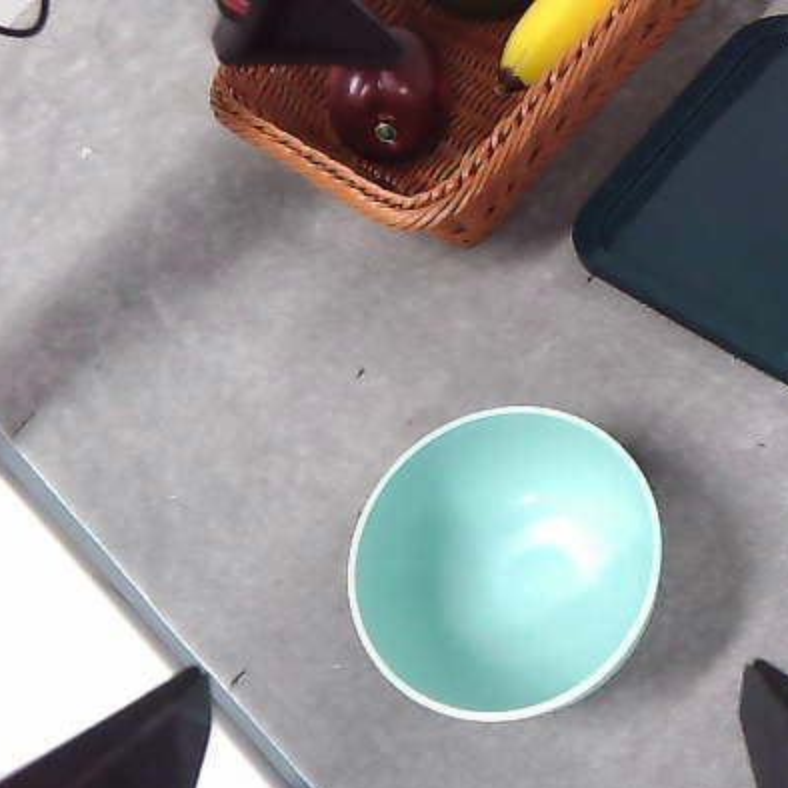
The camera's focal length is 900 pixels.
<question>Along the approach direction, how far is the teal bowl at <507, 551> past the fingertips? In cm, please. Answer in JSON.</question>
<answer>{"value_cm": 24.1}</answer>
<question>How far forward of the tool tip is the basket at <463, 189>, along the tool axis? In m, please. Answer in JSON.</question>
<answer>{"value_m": 0.311}</answer>
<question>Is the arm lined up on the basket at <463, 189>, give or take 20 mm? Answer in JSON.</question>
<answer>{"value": false}</answer>
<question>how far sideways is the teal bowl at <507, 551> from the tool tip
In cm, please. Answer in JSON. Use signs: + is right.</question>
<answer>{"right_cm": 1.3}</answer>
